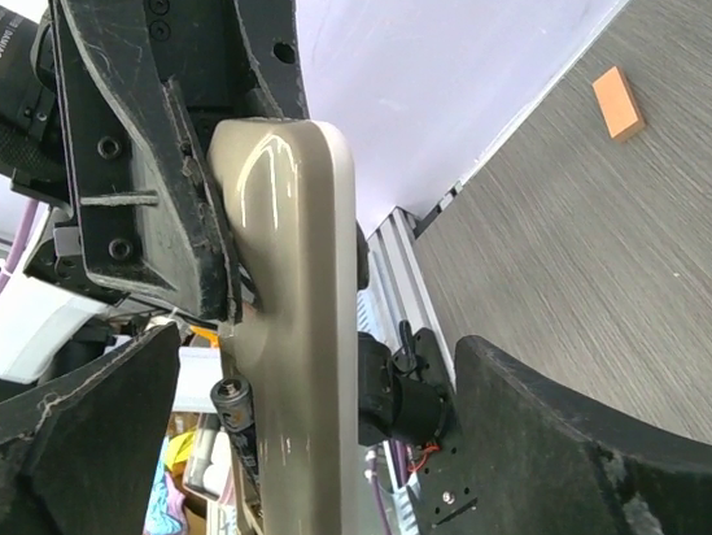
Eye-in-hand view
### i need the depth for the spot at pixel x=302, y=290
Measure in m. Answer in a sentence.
Its depth is about 0.109 m.

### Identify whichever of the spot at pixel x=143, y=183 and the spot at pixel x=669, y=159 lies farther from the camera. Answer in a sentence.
That's the spot at pixel x=669, y=159.

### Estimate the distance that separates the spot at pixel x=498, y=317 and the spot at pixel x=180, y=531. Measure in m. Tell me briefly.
Looks like 2.406 m.

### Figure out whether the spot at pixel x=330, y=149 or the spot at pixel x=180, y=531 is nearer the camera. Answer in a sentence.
The closer one is the spot at pixel x=330, y=149.

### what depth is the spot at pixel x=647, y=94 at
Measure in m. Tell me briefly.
Approximately 0.505 m.

